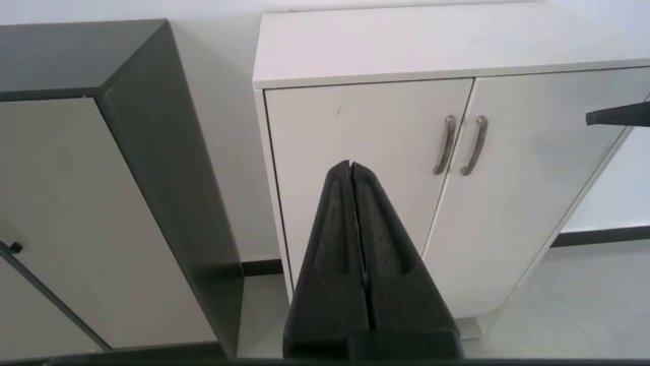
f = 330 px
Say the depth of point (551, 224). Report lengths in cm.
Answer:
66.2
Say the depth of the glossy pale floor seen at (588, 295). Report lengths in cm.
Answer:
104.5
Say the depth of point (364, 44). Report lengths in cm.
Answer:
46.9
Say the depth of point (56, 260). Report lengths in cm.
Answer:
56.7
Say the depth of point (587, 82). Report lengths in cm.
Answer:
45.0
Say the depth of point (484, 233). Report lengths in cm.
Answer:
65.6
